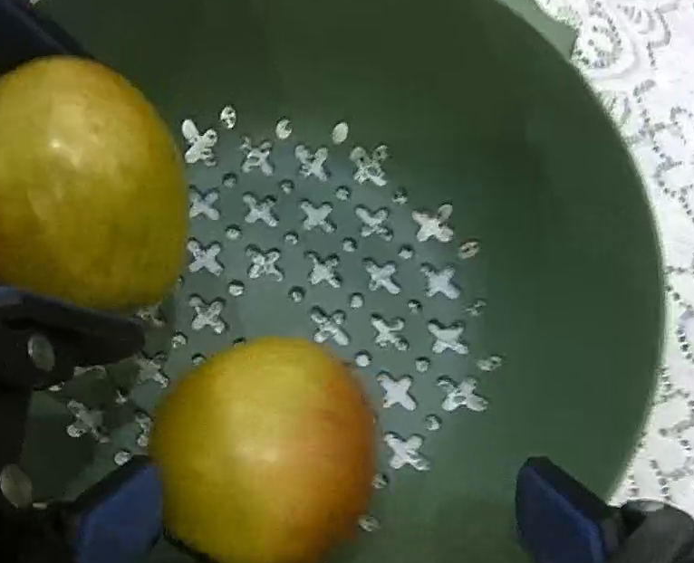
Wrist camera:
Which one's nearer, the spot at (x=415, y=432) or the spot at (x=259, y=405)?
the spot at (x=259, y=405)
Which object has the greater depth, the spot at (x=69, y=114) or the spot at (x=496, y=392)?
the spot at (x=496, y=392)
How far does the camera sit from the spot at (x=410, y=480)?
20.6 centimeters
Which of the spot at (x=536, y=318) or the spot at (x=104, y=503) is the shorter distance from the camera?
the spot at (x=104, y=503)
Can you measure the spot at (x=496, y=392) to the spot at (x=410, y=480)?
3.9 centimeters
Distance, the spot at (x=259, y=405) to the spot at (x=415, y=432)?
8.8 centimeters
